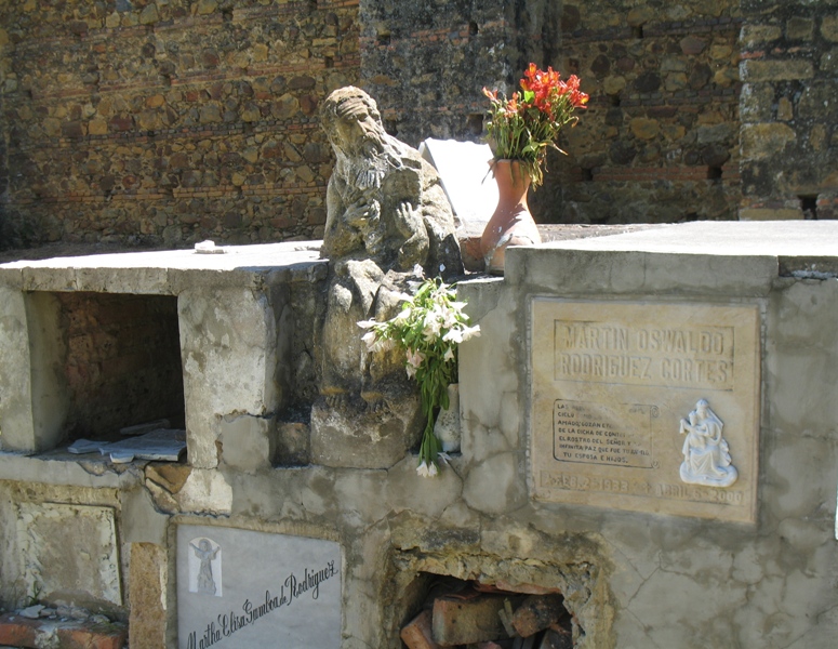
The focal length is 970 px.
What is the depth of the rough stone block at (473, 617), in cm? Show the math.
Endpoints: (431, 626), (503, 626)
Physical span ≈ 31.8 cm
Span in the image = 503 - 431 = 72 px
Depth = focal length · physical span / span in the image = 970 · 31.8 / 72 = 428.4 cm
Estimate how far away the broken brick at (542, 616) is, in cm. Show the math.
Endpoints: (512, 623), (563, 601)
Physical span ≈ 23.9 cm
Span in the image = √((563 - 512)² + (623 - 601)²) = 56 px
Depth = focal length · physical span / span in the image = 970 · 23.9 / 56 = 414.0 cm
